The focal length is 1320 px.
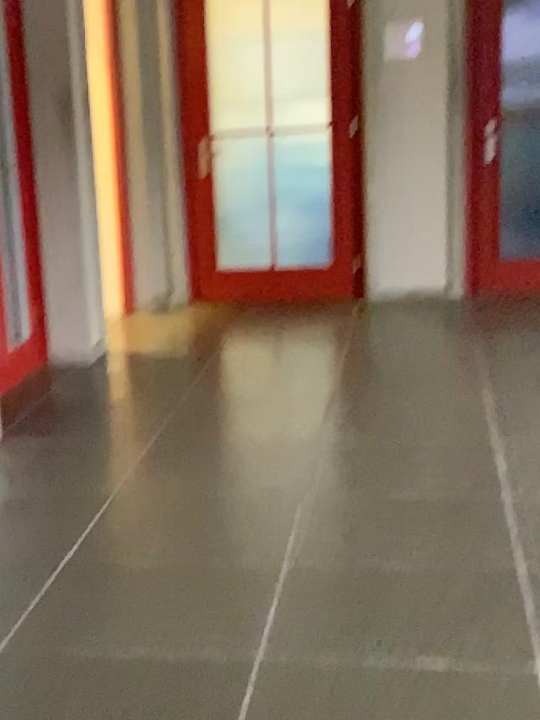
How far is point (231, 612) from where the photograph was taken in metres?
3.67

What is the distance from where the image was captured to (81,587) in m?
3.87

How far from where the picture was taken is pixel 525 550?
413cm

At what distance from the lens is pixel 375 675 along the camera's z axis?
10.7 ft

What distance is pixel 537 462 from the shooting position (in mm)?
5009

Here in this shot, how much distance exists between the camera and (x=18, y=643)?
3.48 meters
